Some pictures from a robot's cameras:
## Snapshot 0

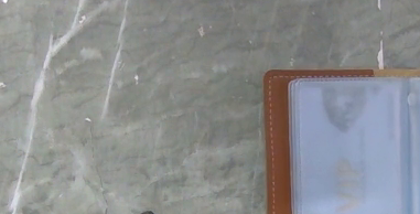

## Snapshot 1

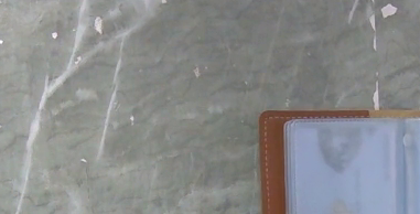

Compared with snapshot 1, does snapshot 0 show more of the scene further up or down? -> down
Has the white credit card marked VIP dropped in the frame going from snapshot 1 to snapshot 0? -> no
